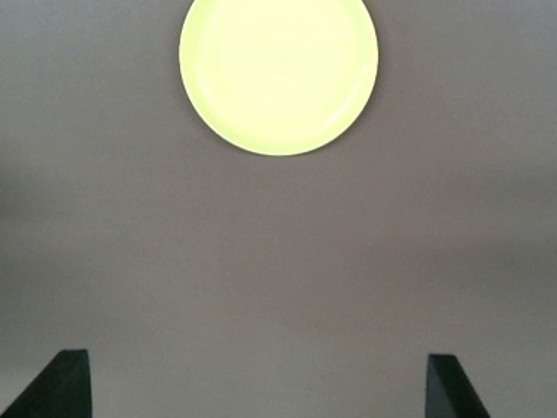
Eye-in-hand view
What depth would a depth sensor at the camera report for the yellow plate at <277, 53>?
53.1 cm.
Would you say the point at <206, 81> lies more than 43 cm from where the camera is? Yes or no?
Yes.
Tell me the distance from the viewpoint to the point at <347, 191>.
56.6 cm.
